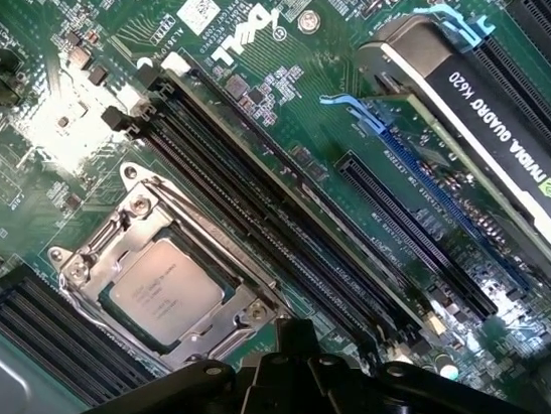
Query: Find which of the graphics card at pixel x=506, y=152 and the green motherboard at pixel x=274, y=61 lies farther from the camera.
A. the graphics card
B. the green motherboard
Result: B
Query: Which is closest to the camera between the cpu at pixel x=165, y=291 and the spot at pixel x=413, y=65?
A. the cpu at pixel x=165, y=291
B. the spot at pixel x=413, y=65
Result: B
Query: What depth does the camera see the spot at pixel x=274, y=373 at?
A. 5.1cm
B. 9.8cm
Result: B
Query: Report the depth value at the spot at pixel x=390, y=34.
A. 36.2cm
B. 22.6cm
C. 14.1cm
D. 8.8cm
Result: D
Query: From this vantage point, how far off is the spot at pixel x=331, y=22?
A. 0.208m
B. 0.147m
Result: B
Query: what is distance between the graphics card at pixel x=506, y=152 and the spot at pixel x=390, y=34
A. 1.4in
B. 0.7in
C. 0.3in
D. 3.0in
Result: A
